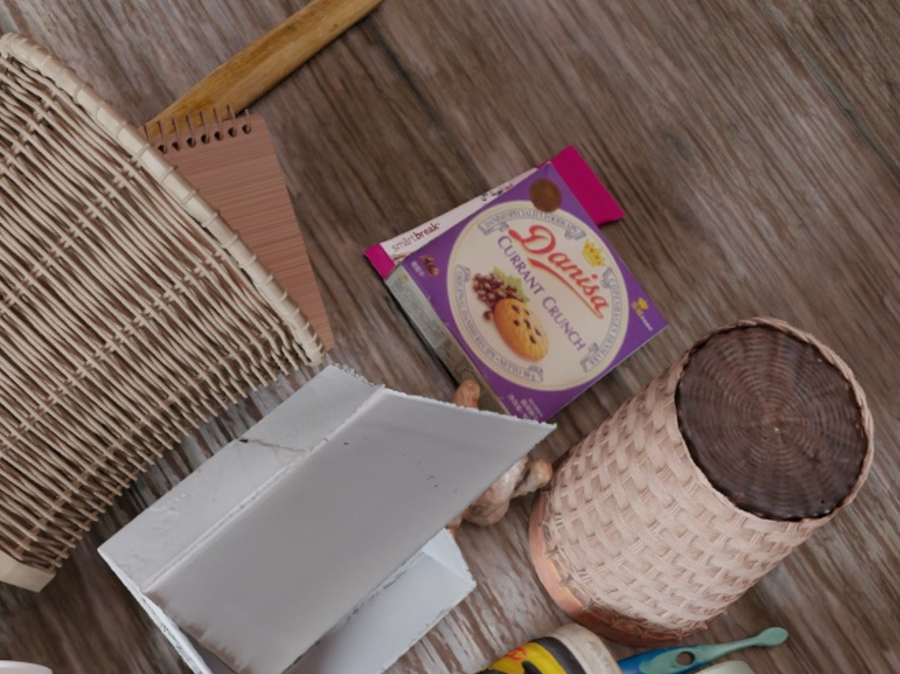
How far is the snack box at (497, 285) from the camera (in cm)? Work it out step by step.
Opposite edges: (466, 202), (591, 387)
True span ≈ 15.4 cm
Span in pixels = √((591 - 466)² + (387 - 202)²) = 223 px
Focal length ≈ 1260 px
Depth = focal length · true span / span in pixels = 1260 · 15.4 / 223 = 87.0 cm
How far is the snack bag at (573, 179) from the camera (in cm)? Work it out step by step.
Opposite edges: (365, 256), (614, 197)
True span ≈ 18.6 cm
Span in pixels = √((614 - 365)² + (256 - 197)²) = 256 px
Depth = focal length · true span / span in pixels = 1260 · 18.6 / 256 = 91.5 cm
